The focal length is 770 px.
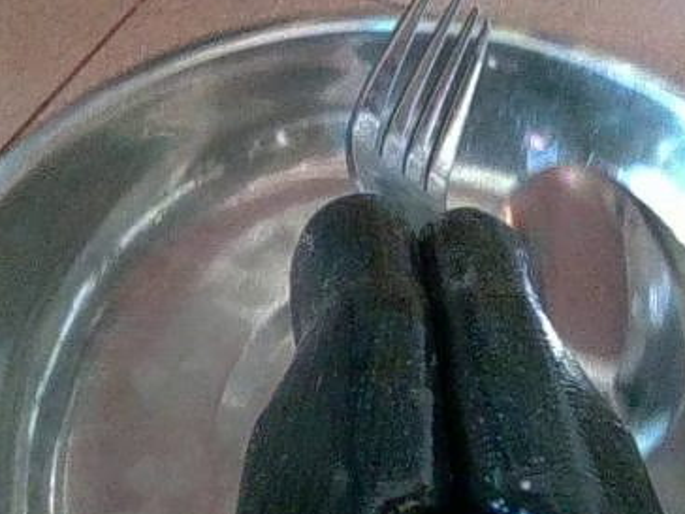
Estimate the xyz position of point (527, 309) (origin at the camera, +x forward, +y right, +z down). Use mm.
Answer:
(75, 18, 5)

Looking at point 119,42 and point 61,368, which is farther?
point 119,42

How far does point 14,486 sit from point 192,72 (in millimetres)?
84

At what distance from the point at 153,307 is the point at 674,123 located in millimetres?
114

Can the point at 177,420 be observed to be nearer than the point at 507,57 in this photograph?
Yes

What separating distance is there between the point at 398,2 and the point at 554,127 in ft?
0.237

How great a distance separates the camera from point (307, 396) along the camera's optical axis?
0.217ft

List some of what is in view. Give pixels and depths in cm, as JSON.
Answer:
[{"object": "fork", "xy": [418, 108], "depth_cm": 14.3}]

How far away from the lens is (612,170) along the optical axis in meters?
0.163

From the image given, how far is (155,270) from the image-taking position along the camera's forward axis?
0.155 metres

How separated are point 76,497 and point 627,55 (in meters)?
0.176

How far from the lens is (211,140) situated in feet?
0.527

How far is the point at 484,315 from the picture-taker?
0.072m

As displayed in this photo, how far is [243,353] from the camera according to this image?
0.482 feet

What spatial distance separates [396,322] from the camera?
70 millimetres

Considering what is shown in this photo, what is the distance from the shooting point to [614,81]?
159 mm

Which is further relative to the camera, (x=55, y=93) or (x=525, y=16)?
(x=525, y=16)

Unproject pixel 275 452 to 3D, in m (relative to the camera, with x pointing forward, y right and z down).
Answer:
(0.064, -0.006, 0.016)
